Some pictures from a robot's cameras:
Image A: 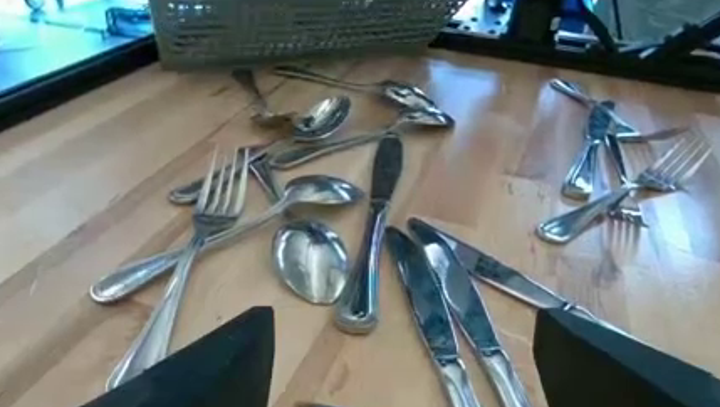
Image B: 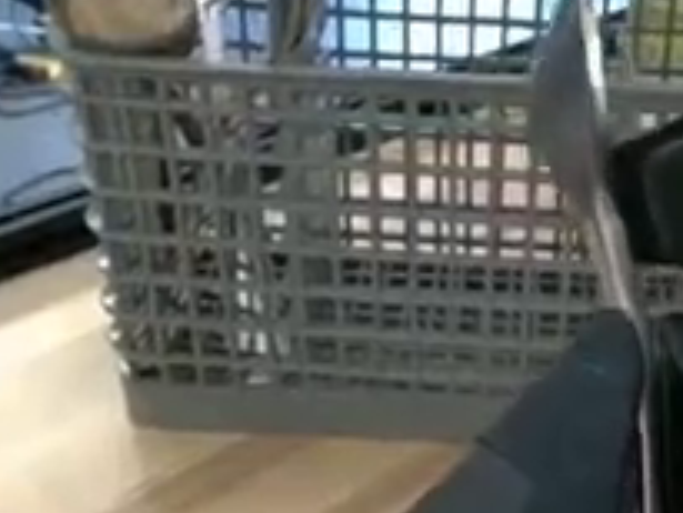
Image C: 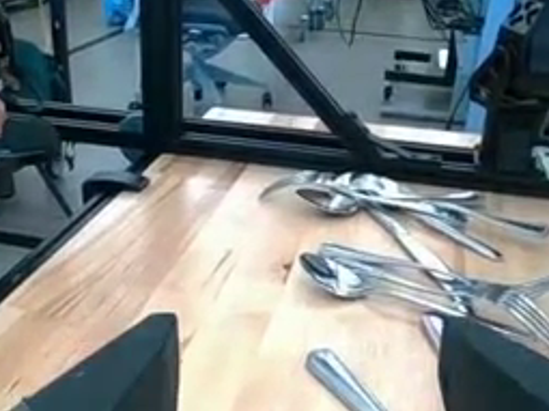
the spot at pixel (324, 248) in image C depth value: 56 centimetres
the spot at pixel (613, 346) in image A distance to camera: 8 centimetres
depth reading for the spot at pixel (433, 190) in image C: 69 centimetres
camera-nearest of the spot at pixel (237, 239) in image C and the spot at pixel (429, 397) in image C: the spot at pixel (429, 397) in image C
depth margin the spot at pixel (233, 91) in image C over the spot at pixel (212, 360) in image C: 290 centimetres
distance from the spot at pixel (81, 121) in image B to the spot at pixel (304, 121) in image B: 7 centimetres
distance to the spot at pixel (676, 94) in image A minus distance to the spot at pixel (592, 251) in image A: 26 centimetres
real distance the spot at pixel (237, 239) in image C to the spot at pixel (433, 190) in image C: 22 centimetres
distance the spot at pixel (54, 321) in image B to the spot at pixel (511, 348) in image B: 19 centimetres
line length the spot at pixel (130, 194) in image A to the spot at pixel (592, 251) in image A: 31 centimetres
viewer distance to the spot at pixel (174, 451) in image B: 37 centimetres
